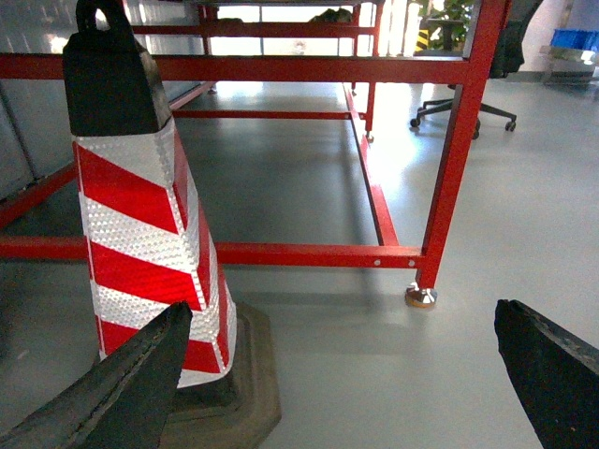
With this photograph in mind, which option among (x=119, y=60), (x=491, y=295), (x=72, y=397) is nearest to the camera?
(x=72, y=397)

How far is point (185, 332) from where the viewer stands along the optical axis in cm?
9.9

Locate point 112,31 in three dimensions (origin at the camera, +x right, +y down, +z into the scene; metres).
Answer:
(-0.214, -0.222, 0.413)

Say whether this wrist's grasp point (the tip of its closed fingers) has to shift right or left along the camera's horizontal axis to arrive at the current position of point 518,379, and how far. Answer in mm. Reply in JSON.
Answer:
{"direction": "right", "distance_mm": 42}

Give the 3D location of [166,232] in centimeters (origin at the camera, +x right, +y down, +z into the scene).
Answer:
(-18.5, 0.1, 49.5)

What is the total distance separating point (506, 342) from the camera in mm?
95

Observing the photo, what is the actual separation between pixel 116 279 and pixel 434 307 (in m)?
0.696

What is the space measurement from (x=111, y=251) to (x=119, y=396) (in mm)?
480

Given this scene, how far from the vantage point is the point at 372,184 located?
115.1cm

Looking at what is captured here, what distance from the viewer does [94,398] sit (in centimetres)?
6.6

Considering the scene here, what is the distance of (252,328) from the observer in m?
0.794

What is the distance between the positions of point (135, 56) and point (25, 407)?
2.156ft

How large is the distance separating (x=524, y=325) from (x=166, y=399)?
0.086 metres

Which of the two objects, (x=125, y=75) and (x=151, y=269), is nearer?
(x=125, y=75)

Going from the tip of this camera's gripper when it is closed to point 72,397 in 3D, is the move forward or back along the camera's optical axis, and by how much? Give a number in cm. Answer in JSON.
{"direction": "back", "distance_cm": 3.5}

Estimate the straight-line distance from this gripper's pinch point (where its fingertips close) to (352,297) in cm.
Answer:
85.2

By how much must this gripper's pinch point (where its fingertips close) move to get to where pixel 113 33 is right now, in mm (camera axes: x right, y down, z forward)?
(-222, -243, 312)

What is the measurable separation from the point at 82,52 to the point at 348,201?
103.9 centimetres

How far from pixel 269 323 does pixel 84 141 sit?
52.1 cm

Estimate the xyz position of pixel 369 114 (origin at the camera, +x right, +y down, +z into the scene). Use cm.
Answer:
(31.8, -59.6, 190.2)

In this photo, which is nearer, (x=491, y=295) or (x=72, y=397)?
(x=72, y=397)

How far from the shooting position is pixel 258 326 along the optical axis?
80.2cm

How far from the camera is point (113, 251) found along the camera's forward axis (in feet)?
1.620

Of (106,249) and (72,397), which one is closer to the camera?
(72,397)

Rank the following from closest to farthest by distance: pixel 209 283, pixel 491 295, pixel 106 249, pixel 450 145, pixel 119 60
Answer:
pixel 119 60, pixel 106 249, pixel 209 283, pixel 450 145, pixel 491 295

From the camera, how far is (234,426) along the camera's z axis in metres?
0.623

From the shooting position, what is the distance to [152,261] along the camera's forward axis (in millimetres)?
507
